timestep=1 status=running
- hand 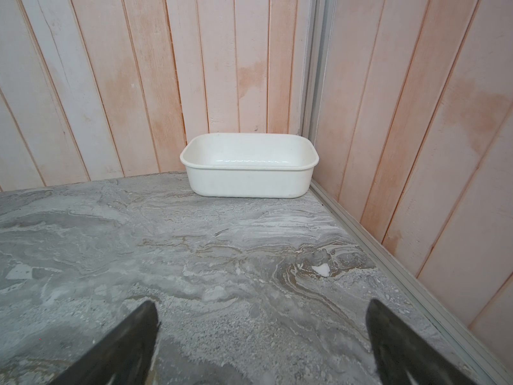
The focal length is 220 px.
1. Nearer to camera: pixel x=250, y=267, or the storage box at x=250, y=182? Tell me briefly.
Pixel x=250, y=267, I think.
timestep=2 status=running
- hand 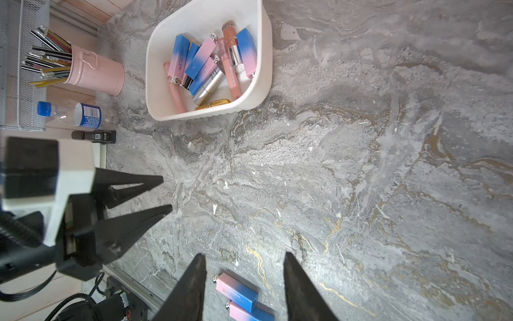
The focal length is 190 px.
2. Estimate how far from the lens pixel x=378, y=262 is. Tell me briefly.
About 22.6 centimetres.
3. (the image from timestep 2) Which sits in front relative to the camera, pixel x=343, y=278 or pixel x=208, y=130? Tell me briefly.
Looks like pixel x=343, y=278.
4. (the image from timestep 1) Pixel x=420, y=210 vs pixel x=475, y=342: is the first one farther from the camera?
yes
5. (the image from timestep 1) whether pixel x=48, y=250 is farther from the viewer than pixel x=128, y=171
no
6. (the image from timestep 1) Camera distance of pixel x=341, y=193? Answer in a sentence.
That's 44.5 centimetres.
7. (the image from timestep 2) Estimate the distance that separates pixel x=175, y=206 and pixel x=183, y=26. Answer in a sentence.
I'd say 33.2 centimetres.
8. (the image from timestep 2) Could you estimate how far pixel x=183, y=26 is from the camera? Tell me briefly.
Around 33.4 centimetres.
